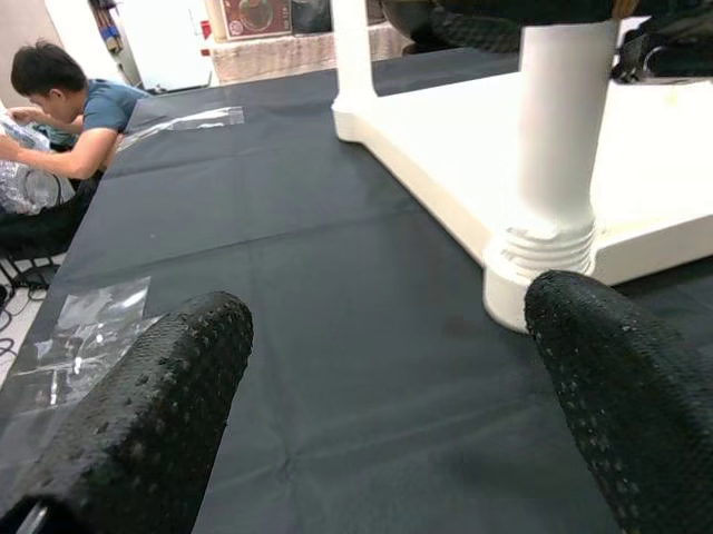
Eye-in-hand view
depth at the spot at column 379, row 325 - 9.9 inches.
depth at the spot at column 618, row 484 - 2.8 inches.
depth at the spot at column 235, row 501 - 6.9 inches.
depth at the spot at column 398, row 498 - 6.7 inches.
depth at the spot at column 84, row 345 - 10.2 inches.
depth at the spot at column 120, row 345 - 10.1 inches.
